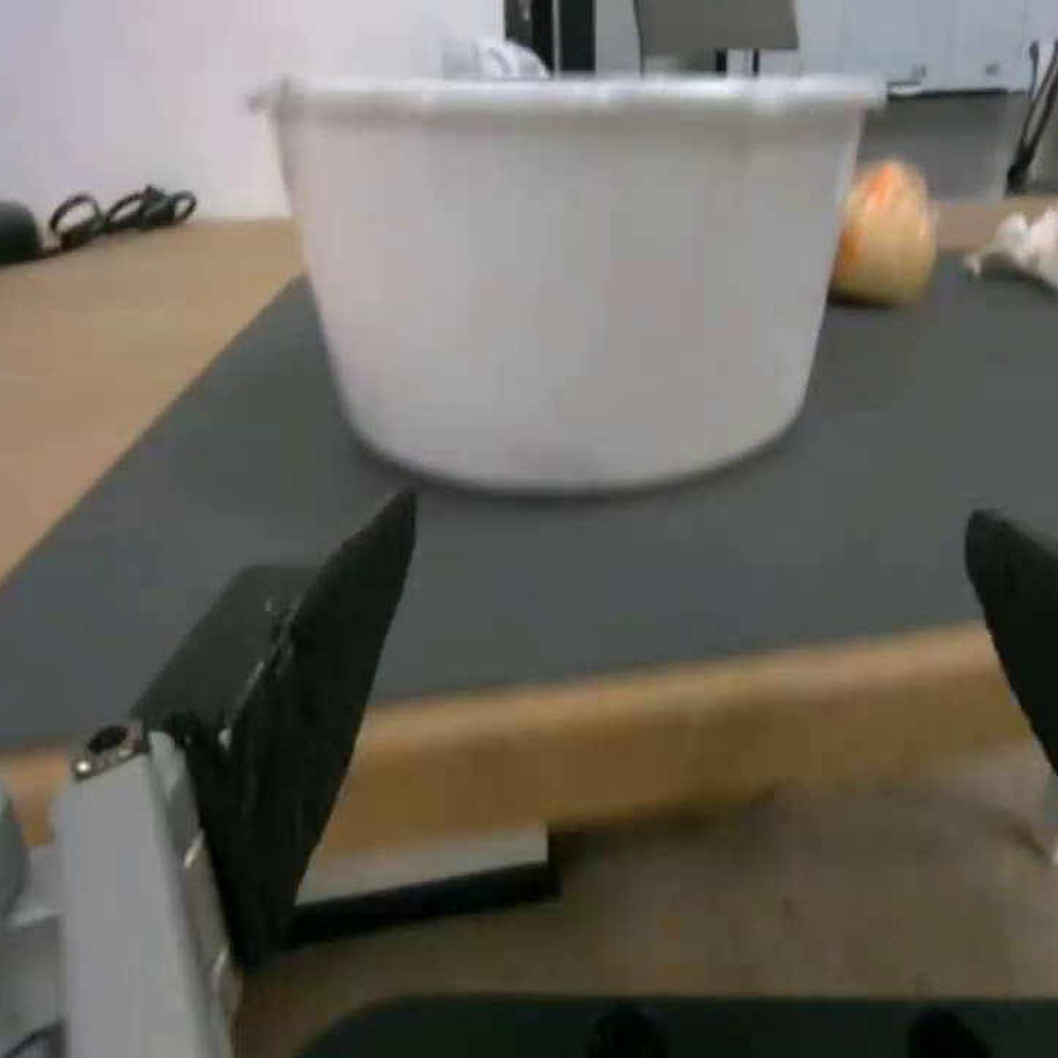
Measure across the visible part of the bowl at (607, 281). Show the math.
Actual size ≈ 16.5 cm
Edges: (311, 287), (828, 278)
Size in pixels = √((828 - 311)² + (287 - 278)²) = 517 px
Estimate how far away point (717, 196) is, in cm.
18.5
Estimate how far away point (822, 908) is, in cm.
104.8
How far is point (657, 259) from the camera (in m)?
0.187
